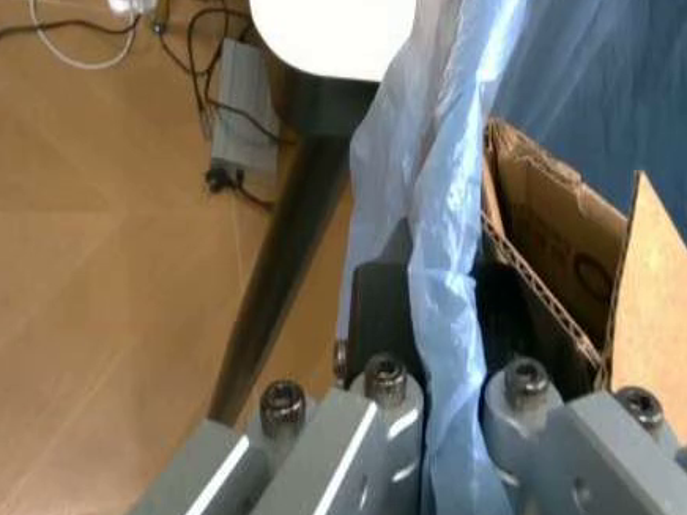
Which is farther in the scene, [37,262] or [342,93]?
[37,262]

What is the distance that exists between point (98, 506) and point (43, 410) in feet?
0.465

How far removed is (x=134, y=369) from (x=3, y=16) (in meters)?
0.608

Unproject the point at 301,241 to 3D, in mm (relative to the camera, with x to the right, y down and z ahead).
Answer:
(-33, -10, 433)

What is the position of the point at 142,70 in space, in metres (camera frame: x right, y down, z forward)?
(-0.419, -0.297, 1.108)

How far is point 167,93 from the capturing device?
1.109m

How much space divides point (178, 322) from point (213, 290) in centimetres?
7.7

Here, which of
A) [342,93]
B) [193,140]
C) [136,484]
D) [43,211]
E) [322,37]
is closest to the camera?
[322,37]

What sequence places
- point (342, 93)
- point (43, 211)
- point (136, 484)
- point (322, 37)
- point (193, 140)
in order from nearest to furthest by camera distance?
point (322, 37)
point (342, 93)
point (136, 484)
point (43, 211)
point (193, 140)

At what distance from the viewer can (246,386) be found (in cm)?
57.6

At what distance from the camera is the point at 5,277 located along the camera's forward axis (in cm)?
87.6

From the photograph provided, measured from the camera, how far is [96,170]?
995 millimetres

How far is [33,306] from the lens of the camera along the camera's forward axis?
0.875 metres

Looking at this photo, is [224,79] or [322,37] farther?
[224,79]

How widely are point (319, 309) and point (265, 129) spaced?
30.9cm

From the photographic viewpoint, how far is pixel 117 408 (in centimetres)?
85.9

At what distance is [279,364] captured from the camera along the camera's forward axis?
0.968 m

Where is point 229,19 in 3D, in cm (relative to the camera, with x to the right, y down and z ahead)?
(-26.8, -42.6, 123.7)

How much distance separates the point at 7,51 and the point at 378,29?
106.8cm

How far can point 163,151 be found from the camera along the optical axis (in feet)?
3.455

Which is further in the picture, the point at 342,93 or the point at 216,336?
the point at 216,336

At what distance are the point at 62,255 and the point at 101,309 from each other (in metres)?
0.100

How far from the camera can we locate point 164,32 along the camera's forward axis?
1162 mm
